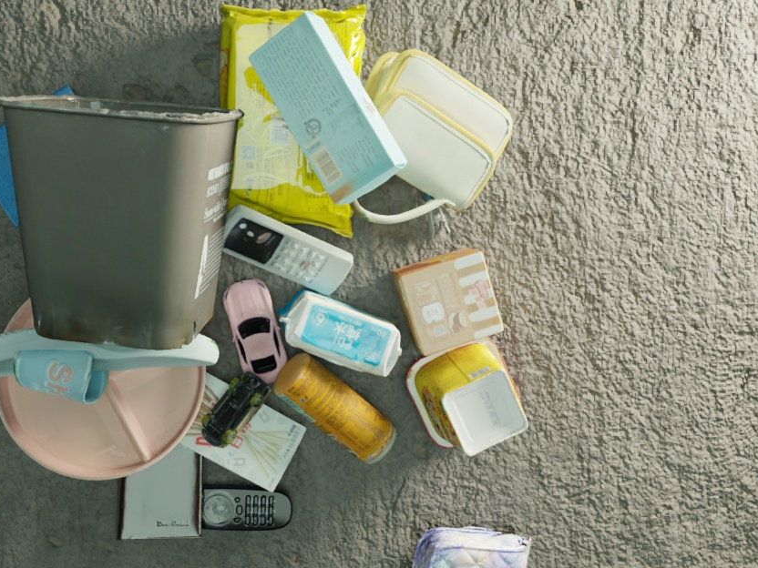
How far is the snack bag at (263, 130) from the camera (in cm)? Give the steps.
Edge pixels: (292, 10), (292, 223)
True size ≈ 23.0 cm
Size in pixels = 223 − 10 = 213 px
Focal length ≈ 840 px
Depth = focal length × true size / size in pixels = 840 × 23.0 / 213 = 90.7 cm
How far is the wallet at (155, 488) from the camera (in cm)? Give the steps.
Edge pixels: (177, 445), (177, 537)
True size ≈ 10.5 cm
Size in pixels = 537 − 445 = 92 px
Depth = focal length × true size / size in pixels = 840 × 10.5 / 92 = 95.9 cm
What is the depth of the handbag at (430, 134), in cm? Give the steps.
Edge pixels: (406, 50), (406, 221)
True size ≈ 18.2 cm
Size in pixels = 221 − 50 = 171 px
Depth = focal length × true size / size in pixels = 840 × 18.2 / 171 = 89.4 cm
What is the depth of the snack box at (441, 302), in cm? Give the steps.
Edge pixels: (404, 315), (492, 287)
True size ≈ 10.4 cm
Size in pixels = √((492 − 404)² + (315 − 287)²) = 92 px
Depth = focal length × true size / size in pixels = 840 × 10.4 / 92 = 95.0 cm
